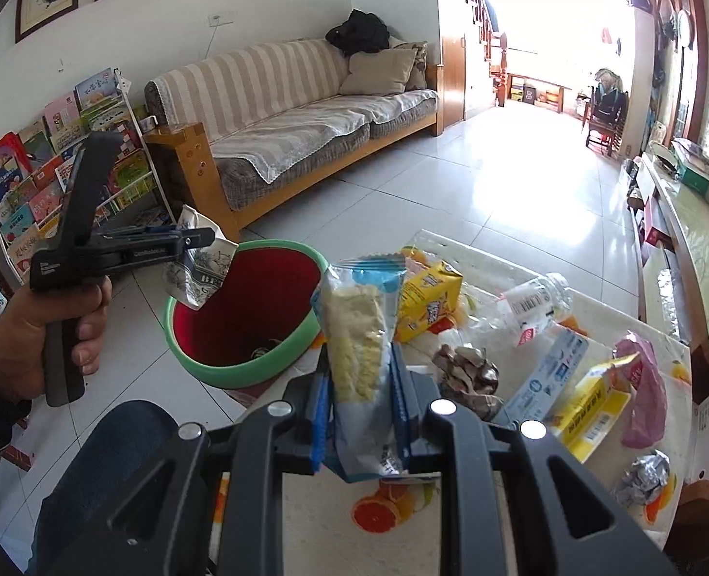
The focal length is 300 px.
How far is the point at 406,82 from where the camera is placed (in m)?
1.624

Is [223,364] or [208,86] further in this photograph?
[208,86]

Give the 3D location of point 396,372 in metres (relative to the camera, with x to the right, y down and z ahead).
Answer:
(0.014, 0.029, 0.098)

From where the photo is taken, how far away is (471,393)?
0.232 m

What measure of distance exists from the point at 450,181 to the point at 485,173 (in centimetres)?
27.5

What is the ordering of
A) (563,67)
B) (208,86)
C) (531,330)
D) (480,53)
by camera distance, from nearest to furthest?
(531,330) < (208,86) < (480,53) < (563,67)

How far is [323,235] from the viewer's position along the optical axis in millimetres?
1238

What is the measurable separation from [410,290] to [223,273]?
0.198 m

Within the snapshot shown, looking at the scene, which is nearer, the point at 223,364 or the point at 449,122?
the point at 223,364

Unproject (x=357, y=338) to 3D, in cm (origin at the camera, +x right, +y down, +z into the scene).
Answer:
(0.1, 1.7, 10.3)

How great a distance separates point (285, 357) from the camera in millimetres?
305

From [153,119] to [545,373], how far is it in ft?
5.389

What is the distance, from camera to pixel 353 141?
1329mm

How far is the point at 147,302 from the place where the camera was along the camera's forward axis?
105.4 centimetres

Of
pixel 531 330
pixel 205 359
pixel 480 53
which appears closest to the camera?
pixel 531 330

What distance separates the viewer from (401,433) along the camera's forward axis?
0.075m

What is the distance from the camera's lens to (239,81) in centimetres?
123.0

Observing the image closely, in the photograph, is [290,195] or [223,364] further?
[290,195]

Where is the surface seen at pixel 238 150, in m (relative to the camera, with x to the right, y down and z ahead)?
(-0.478, -0.558, 1.066)

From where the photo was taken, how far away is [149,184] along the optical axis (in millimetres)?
1118

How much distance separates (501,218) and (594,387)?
118.7 centimetres

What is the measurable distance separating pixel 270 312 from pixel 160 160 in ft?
4.383

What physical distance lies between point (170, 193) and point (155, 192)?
120 millimetres
